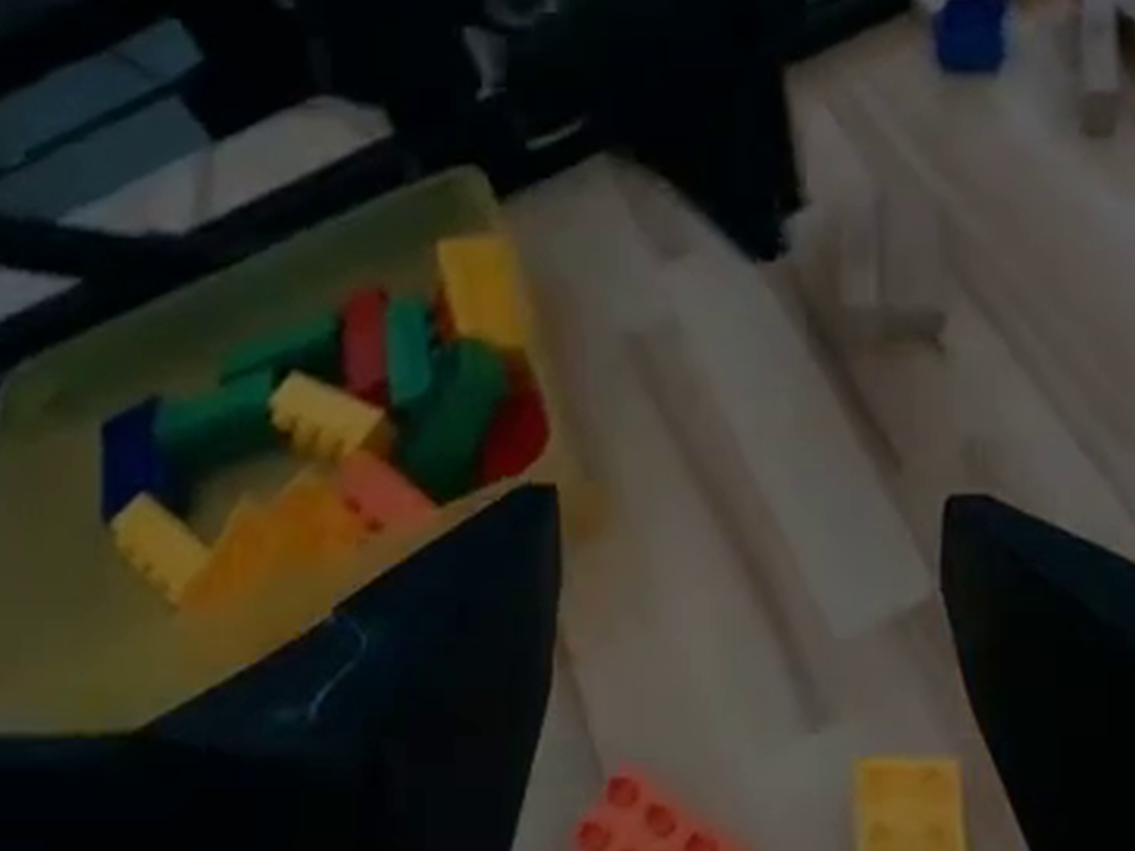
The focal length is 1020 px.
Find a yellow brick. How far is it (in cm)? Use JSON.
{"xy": [911, 789], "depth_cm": 30.5}
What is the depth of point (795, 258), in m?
0.473
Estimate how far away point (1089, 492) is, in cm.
36.5
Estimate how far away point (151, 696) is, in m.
0.397
